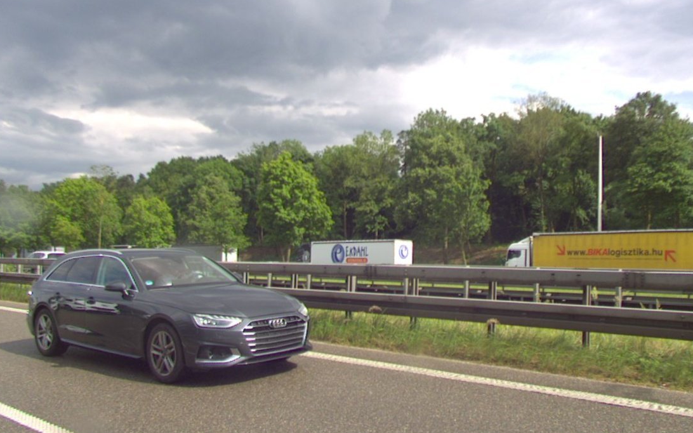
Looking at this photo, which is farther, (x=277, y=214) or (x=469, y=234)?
(x=277, y=214)

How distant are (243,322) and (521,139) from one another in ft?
205

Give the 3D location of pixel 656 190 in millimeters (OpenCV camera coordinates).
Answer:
(25758, -2042, 52169)

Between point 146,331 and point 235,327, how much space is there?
0.98 m

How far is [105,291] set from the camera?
25.2 ft

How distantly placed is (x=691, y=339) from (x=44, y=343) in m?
8.12

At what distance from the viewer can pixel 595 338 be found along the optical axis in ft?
25.9

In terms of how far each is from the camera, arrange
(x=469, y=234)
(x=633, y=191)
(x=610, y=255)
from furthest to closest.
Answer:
(x=633, y=191) > (x=610, y=255) > (x=469, y=234)

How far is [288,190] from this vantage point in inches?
2119

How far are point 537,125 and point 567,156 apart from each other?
4749mm

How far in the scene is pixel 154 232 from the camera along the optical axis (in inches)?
2847

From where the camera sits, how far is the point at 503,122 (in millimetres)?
79729

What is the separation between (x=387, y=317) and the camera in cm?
959

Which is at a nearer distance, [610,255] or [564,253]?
[610,255]

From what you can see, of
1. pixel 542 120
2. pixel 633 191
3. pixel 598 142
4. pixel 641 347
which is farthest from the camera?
pixel 542 120

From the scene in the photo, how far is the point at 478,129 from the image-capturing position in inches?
3090

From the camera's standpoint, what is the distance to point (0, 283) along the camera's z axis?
1898 centimetres

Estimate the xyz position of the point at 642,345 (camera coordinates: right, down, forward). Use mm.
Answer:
(3821, 1621, 8031)

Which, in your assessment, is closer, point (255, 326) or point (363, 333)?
point (255, 326)

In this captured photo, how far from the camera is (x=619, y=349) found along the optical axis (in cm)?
785

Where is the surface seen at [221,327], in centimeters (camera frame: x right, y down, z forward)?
(-138, 121, 701)

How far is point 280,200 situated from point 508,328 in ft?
149

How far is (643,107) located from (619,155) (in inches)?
205
